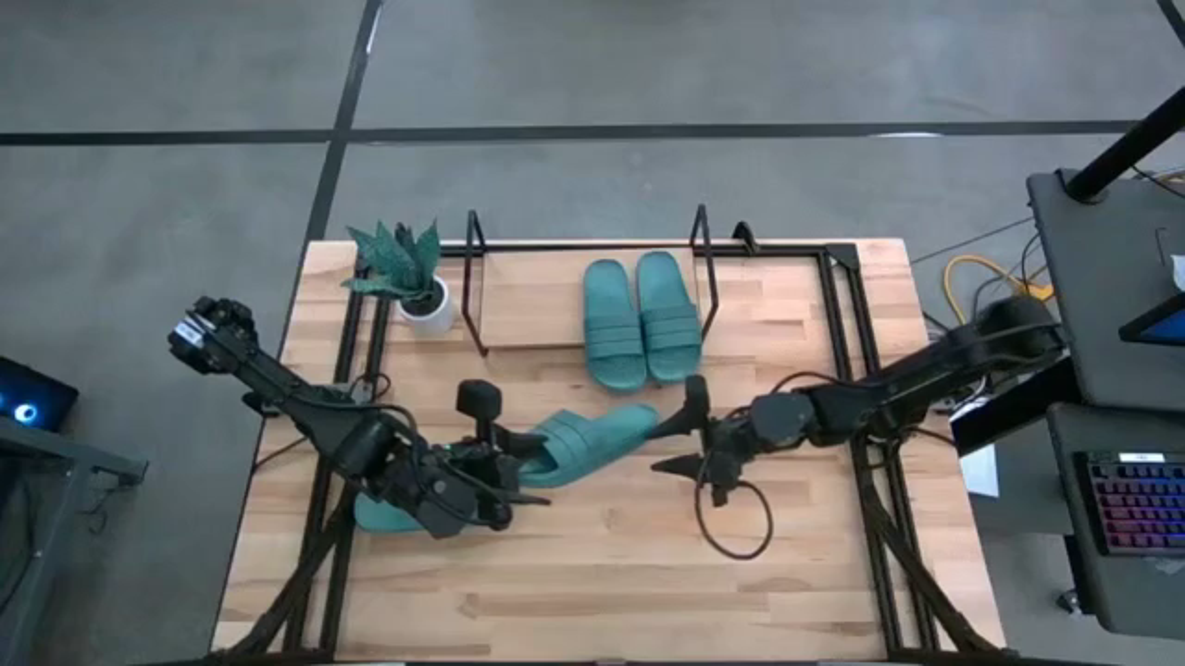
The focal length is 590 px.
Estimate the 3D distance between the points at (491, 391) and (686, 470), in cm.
31.0
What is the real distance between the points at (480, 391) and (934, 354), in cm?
53.9
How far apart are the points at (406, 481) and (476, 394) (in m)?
0.14
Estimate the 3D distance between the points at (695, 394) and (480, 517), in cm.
31.5
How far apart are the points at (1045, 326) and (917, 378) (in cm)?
14.8
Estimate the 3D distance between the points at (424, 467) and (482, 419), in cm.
9.3
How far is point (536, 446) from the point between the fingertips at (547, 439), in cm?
2.4
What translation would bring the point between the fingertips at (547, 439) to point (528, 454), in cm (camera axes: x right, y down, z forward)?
-2.2, 1.4, -2.7
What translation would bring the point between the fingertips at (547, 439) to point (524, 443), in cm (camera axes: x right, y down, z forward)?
-2.6, -0.1, -3.3
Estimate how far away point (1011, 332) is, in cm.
69.6
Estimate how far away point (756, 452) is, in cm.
79.0
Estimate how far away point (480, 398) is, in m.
0.69
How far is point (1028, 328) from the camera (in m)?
0.68
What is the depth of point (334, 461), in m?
0.61
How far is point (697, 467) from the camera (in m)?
0.82
